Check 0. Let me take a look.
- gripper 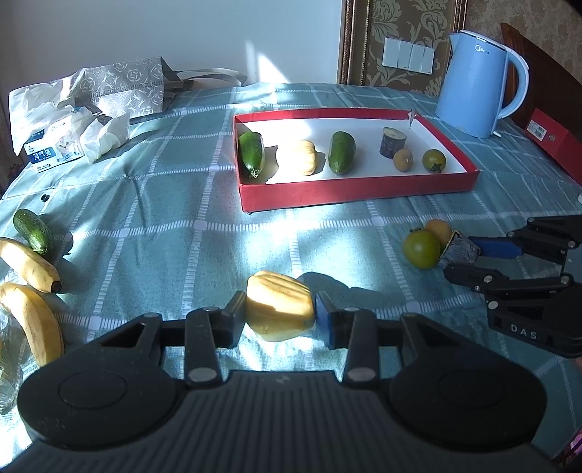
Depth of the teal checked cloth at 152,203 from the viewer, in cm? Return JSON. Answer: {"answer_cm": 28.3}
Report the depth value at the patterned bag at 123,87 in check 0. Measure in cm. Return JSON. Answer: {"answer_cm": 42.0}
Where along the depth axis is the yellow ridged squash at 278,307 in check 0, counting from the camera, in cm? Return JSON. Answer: {"answer_cm": 13.8}
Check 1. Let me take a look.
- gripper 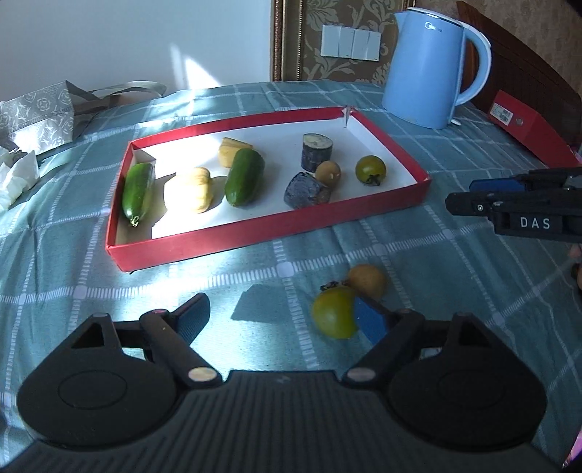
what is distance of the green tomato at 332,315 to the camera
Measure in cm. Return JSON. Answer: {"answer_cm": 16.2}
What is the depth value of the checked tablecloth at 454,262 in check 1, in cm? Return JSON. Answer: {"answer_cm": 22.5}
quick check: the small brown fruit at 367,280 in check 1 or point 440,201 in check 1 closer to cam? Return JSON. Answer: {"answer": "small brown fruit at 367,280 in check 1"}
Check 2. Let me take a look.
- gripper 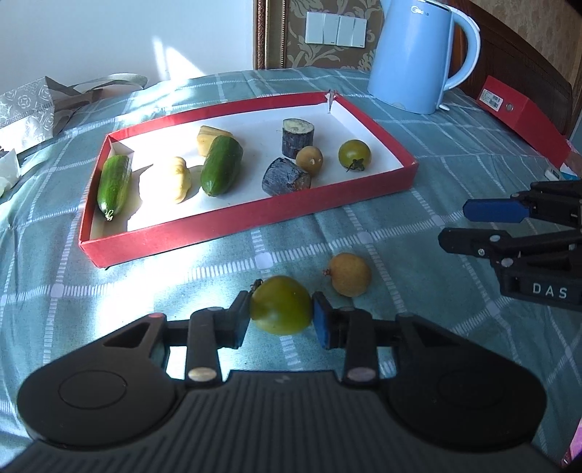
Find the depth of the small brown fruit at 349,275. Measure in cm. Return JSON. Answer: {"answer_cm": 17.4}
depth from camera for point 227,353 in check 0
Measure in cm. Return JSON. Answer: {"answer_cm": 17.5}
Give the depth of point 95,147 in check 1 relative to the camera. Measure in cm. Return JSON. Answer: {"answer_cm": 35.2}
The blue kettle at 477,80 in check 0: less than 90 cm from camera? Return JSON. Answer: {"answer": true}
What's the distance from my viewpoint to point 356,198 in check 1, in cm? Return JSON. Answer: {"answer_cm": 22.7}
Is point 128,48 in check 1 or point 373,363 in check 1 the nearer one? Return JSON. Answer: {"answer": "point 373,363 in check 1"}
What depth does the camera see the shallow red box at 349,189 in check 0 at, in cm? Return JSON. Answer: {"answer_cm": 27.2}
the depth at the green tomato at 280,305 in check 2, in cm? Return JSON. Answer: {"answer_cm": 13.4}
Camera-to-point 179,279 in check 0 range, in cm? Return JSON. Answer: {"answer_cm": 21.4}
